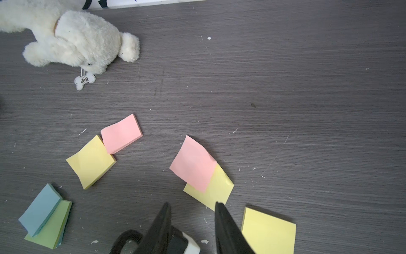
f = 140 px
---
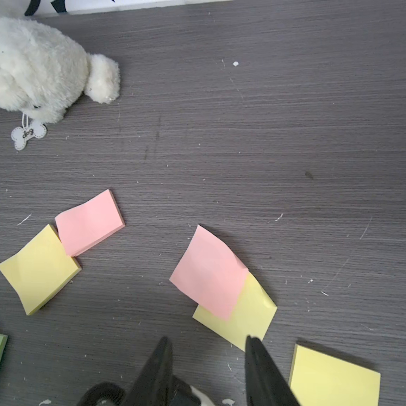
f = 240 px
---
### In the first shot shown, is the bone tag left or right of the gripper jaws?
Left.

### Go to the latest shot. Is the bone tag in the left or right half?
Left.

